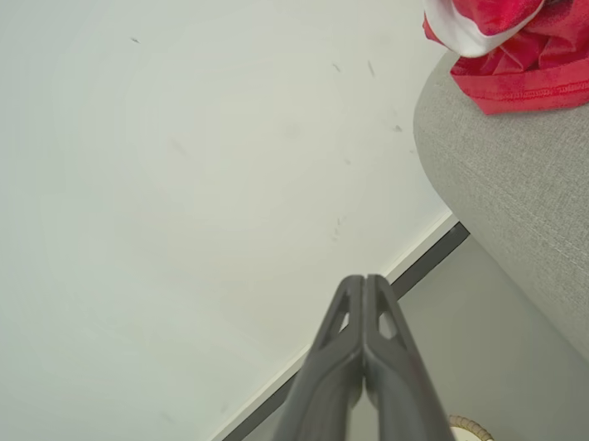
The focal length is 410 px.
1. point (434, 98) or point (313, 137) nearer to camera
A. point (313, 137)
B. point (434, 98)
B.
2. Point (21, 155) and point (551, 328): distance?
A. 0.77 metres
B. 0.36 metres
A.
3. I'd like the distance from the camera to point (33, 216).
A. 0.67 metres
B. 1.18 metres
A.
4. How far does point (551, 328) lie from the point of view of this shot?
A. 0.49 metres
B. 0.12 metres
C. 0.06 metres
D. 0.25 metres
A.
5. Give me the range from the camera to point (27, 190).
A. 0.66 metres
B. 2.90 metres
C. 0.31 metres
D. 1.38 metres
A.
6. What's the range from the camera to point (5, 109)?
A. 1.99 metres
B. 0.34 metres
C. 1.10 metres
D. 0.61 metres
D.
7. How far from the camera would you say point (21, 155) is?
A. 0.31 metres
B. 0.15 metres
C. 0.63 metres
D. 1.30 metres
C.
